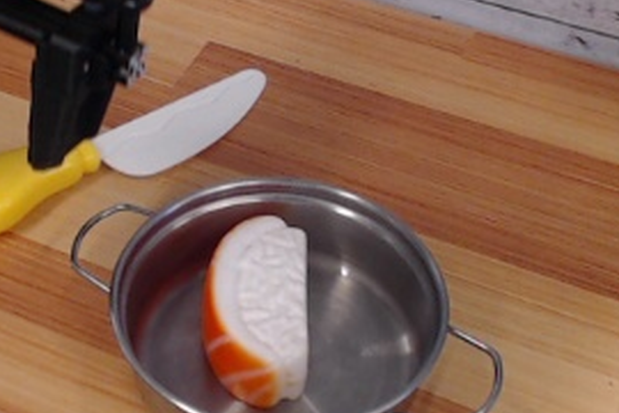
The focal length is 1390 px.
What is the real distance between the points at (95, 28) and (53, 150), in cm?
4.2
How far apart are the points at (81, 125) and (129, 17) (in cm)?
5.2
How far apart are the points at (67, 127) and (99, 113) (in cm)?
2.3
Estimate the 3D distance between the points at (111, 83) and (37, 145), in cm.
2.9
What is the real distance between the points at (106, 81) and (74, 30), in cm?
3.2
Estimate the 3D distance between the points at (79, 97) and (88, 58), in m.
0.012
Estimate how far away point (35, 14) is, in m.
0.400
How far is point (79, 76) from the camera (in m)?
0.392
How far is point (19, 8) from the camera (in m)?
0.402
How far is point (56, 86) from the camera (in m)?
0.396
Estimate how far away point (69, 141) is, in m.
0.411
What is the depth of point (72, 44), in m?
0.386
